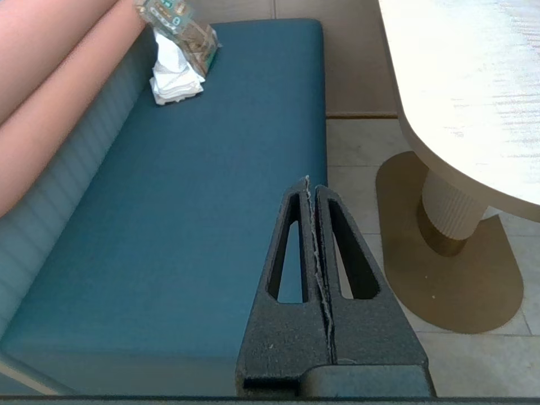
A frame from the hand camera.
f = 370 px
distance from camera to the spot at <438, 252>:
115.2 cm
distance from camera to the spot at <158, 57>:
104.1 cm
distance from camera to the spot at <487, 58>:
47.8 cm
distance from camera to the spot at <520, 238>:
117.8 cm
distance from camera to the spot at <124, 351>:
58.0 cm
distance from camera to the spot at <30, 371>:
67.4 cm
